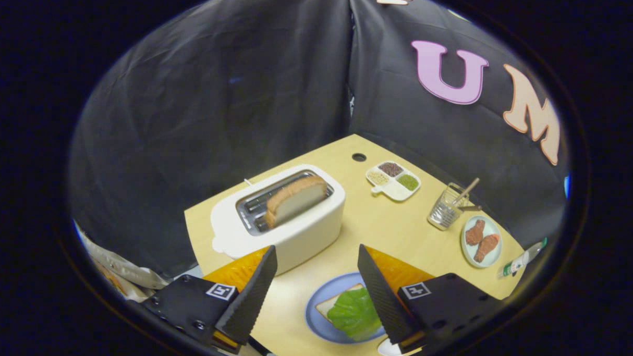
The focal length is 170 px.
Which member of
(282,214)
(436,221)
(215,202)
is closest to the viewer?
(282,214)

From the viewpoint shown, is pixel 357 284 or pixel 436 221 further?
pixel 436 221

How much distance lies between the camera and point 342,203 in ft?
0.84

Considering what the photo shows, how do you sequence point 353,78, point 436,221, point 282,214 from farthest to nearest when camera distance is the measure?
1. point 353,78
2. point 436,221
3. point 282,214

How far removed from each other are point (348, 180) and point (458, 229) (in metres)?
0.40

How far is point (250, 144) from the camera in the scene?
0.67 metres

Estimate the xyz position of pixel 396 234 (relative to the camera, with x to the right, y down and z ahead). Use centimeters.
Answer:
(19.7, 16.0, 36.8)

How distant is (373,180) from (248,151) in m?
0.52

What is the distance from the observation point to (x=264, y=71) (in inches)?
20.69

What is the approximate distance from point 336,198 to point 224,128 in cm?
55.4

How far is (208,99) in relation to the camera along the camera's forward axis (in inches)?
18.13

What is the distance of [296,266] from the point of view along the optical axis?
11.97 inches

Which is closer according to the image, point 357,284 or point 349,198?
point 357,284

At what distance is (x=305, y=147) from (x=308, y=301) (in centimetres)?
75.7

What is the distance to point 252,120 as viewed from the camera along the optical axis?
62.3 centimetres

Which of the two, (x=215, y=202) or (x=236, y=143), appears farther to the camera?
(x=236, y=143)

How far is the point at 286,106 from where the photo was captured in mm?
672

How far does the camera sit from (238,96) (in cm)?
52.9

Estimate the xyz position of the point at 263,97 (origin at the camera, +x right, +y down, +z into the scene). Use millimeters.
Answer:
(-216, -370, 593)

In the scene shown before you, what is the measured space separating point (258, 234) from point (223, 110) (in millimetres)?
566

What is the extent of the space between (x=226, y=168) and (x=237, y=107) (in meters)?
0.29

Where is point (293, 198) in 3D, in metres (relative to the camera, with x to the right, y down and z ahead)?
(-0.028, 0.028, 0.203)

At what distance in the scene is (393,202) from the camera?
451 mm
